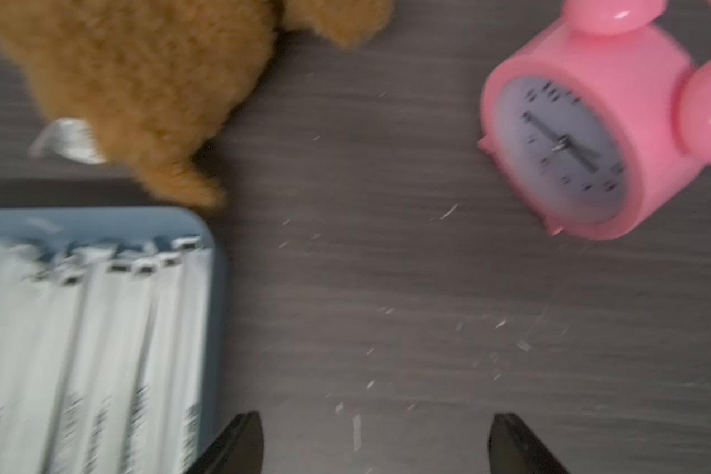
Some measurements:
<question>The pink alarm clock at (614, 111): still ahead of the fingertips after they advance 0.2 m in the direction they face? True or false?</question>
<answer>False</answer>
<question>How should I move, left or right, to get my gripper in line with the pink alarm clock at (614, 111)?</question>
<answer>That's right.</answer>
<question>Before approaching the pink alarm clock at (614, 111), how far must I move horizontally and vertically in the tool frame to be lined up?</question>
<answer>It's 0.089 m right and 0.056 m up in the gripper's frame.</answer>
